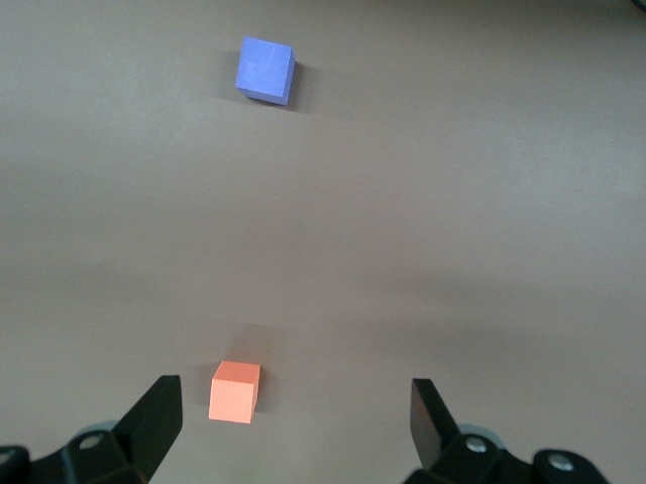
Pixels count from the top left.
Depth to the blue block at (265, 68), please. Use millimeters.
I'd estimate 476 mm.
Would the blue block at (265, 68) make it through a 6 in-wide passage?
yes
